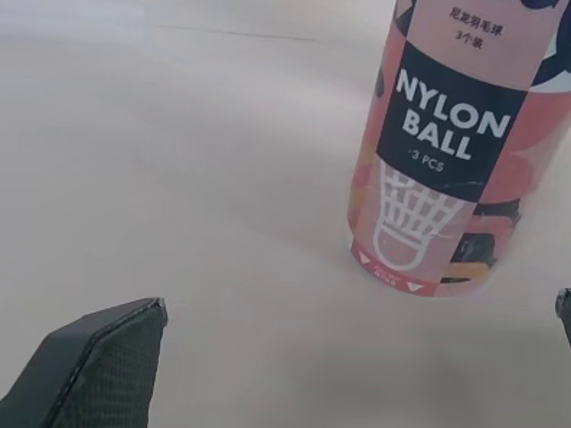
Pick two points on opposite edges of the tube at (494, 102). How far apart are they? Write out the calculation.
True size ≈ 5.8 cm
Edge pixels: (385, 45), (560, 137)
Apparent size = sqrt((560 - 385)^2 + (137 - 45)^2) = 198 px
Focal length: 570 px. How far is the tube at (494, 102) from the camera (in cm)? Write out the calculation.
Distance = focal length * true size / apparent size = 570 * 5.8 / 198 = 16.7 cm
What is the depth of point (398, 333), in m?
0.19
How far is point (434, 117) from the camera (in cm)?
16.2
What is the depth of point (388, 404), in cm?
16.8
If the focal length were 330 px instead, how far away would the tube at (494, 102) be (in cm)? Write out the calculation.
Distance = focal length * true size / apparent size = 330 * 5.8 / 198 = 9.7 cm
